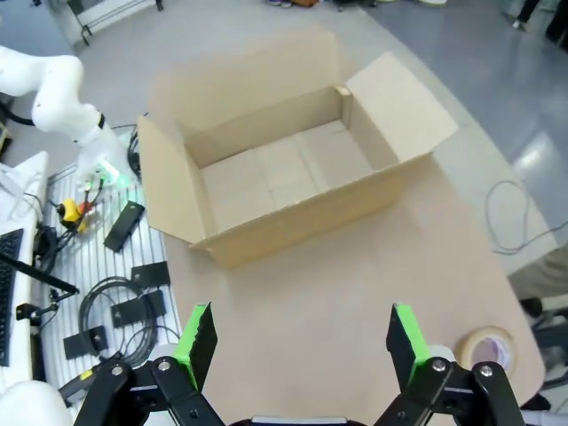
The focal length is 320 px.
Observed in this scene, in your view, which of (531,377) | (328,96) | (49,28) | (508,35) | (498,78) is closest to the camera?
(531,377)

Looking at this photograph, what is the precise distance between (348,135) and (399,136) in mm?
179

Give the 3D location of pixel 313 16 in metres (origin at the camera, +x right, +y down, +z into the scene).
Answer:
(0.257, -1.827, 2.479)

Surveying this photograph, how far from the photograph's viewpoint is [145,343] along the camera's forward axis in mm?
673

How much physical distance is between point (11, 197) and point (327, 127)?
3.731 feet

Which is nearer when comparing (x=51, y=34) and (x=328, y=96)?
(x=328, y=96)

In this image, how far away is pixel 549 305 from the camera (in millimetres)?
1202

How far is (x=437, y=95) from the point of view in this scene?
1.874 metres

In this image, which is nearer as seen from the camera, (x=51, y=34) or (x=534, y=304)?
(x=534, y=304)

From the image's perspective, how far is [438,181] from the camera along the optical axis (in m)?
0.615

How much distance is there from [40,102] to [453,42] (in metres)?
2.834

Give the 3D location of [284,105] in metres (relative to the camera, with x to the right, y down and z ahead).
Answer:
(-0.001, -0.235, 0.629)

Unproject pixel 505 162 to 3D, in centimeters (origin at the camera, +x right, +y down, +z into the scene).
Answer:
(132.3, -34.7, 159.8)

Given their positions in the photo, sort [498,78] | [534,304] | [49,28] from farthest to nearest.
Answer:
[49,28]
[498,78]
[534,304]

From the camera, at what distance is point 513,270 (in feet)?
4.350

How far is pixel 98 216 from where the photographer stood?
2.851ft

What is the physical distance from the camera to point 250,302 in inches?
21.86

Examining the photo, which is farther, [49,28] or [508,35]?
[49,28]

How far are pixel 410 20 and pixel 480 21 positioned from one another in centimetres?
82.8

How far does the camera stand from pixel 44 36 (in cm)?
245.7

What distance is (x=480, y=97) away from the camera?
184.4 cm

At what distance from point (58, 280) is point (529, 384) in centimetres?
101.0

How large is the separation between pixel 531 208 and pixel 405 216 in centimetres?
145.3
